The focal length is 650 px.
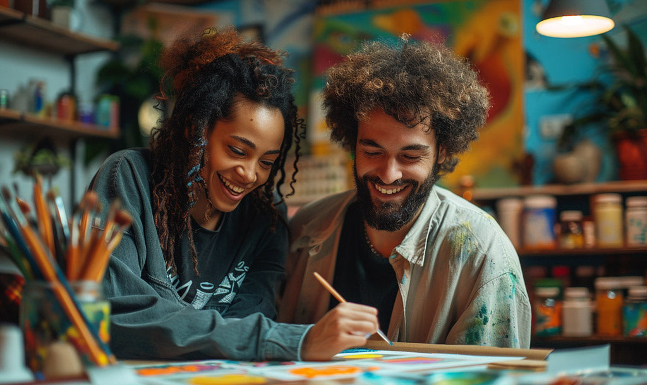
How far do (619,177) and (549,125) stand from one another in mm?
475

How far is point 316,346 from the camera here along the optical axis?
1131 mm

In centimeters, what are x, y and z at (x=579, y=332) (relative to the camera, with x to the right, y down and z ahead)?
(129, 71, 324)

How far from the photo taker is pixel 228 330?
1.15 m

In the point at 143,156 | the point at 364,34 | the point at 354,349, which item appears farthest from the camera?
the point at 364,34

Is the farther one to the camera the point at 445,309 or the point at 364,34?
the point at 364,34

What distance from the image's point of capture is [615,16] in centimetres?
361

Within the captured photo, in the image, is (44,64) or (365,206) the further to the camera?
(44,64)

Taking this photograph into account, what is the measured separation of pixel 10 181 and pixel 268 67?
9.05 ft

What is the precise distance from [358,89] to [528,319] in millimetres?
777

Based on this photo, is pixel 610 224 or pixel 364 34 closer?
pixel 610 224

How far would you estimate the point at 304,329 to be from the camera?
1.16m

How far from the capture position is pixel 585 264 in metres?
3.57

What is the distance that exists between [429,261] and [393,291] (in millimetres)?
134

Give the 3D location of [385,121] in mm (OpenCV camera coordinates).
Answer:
(167, -193, 1749)

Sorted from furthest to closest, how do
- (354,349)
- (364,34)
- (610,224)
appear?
(364,34) > (610,224) > (354,349)

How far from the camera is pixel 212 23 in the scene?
182 inches

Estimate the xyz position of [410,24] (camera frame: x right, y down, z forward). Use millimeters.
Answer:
(538, -1043, 3994)

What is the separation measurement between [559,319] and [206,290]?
2350mm

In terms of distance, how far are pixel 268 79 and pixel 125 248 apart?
0.57m

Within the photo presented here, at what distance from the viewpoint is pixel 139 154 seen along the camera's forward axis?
5.18 ft

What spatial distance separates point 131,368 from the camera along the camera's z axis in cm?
101

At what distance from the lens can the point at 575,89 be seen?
12.0ft
